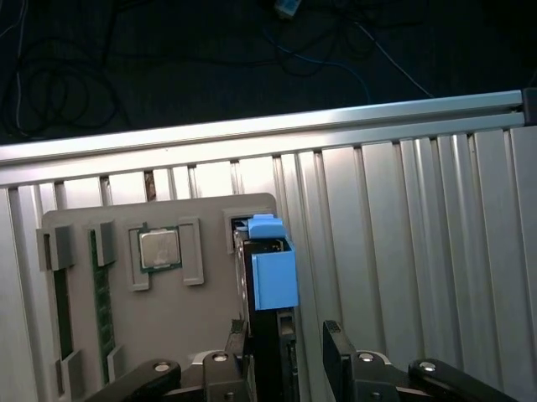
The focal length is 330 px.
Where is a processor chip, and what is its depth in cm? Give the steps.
Pixel: (159, 243)
Edges: (157, 229), (161, 269)
Size in the image = sqrt((161 - 157)^2 + (269 - 229)^2) = 40 px
Physical size ≈ 3.6 cm
Distance = focal length * physical size / size in the image = 330 * 3.6 / 40 = 29.7 cm
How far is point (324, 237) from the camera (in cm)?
32.2
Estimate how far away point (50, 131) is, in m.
1.116
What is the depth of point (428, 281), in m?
0.331
